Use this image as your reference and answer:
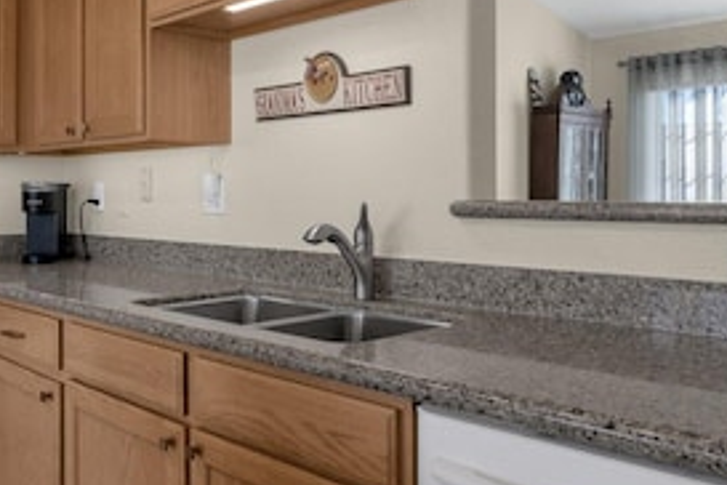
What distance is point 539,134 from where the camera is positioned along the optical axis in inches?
220

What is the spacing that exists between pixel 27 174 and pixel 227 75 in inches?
47.7

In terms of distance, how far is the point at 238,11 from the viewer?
86.7 inches

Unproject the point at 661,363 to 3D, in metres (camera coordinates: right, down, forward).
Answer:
(0.47, 0.19, 1.32)

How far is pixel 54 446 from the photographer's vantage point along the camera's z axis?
2.08 meters

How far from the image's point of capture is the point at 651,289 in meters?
1.63

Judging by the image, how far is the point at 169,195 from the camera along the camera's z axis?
2.77 metres

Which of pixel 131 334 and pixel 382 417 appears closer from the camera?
pixel 382 417

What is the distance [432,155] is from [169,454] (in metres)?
0.93

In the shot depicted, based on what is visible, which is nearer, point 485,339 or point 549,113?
point 485,339

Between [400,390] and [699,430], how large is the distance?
435mm

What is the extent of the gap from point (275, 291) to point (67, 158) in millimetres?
1539

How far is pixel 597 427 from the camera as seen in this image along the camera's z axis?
1010 millimetres

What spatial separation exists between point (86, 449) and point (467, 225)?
108 cm

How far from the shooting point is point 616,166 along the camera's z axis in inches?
266

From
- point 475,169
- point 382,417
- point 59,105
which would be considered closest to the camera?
point 382,417

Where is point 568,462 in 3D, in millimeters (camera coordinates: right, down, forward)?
(255, 275, 1056)

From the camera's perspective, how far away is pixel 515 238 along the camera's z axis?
184 centimetres

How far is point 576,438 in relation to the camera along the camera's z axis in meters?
1.05

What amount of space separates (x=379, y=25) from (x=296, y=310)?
0.78m

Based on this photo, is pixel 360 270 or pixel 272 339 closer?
pixel 272 339

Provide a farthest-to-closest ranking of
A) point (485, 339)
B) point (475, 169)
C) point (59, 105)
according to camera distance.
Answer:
point (59, 105) > point (475, 169) > point (485, 339)

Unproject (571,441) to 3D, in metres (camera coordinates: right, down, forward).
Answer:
(0.26, 0.25, 1.06)
